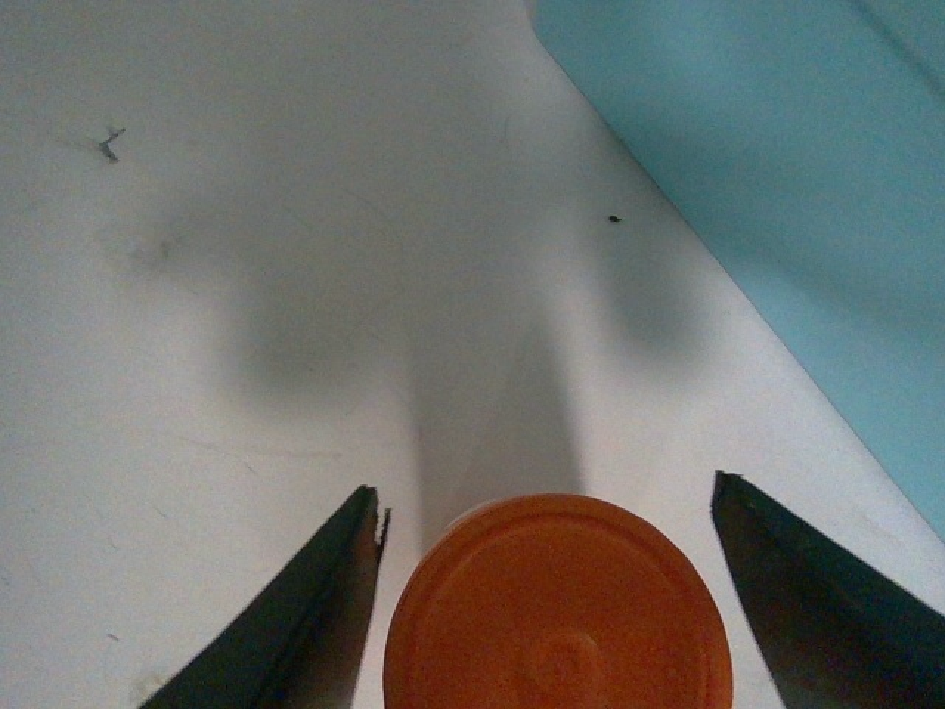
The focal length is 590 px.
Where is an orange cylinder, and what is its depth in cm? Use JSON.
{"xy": [560, 612], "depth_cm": 7.6}
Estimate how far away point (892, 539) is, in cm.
16.5
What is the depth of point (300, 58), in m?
0.185
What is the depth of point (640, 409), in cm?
17.0
